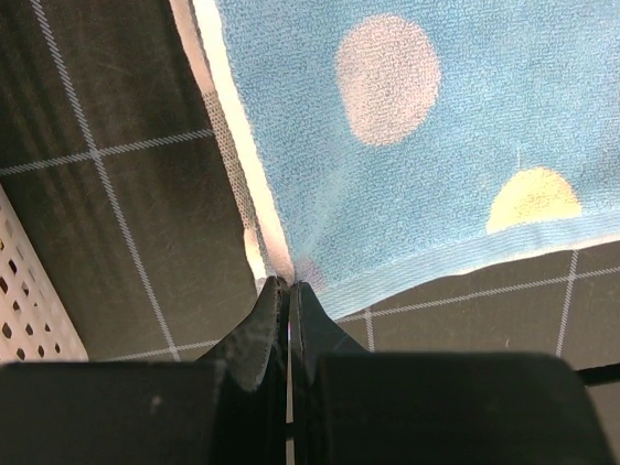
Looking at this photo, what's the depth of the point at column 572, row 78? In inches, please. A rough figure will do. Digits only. 7
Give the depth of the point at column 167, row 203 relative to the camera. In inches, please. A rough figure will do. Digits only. 7
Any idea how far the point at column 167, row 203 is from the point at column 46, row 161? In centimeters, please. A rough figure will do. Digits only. 5
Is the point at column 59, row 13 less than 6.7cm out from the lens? no
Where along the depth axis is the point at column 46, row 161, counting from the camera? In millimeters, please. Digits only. 175
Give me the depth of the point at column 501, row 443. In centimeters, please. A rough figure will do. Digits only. 3
